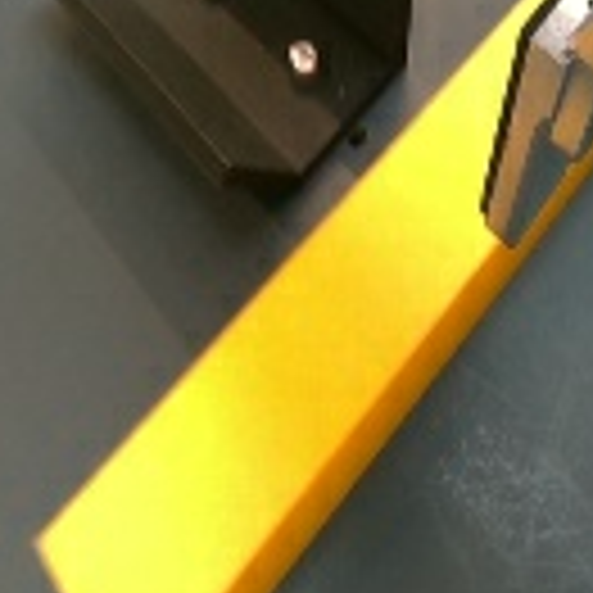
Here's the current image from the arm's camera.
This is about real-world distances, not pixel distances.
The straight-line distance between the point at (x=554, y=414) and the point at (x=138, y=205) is 14.5 centimeters.
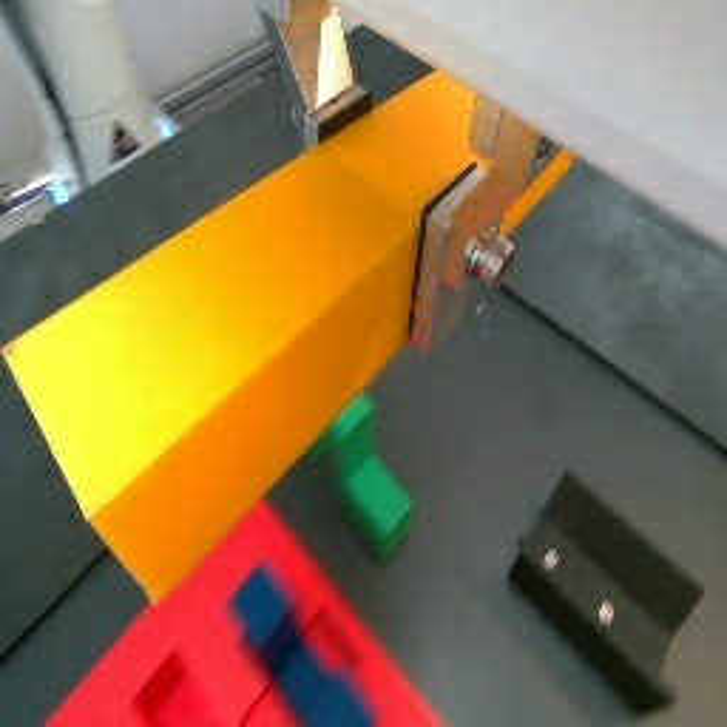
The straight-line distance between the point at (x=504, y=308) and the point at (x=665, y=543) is 24.7 centimeters.
